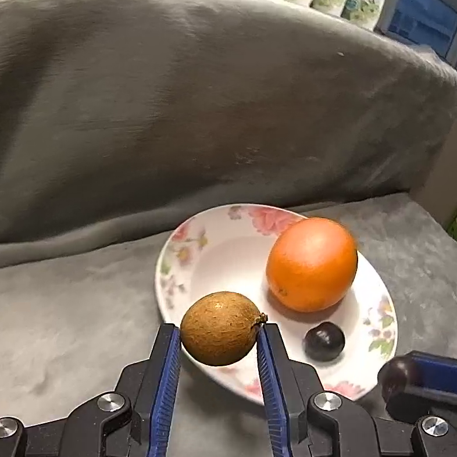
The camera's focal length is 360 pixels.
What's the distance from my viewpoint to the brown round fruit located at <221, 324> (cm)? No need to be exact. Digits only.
12
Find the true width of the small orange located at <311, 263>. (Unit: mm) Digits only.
62
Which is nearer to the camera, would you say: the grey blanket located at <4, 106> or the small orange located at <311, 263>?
grey blanket
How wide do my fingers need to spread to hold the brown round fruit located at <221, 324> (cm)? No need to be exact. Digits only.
3
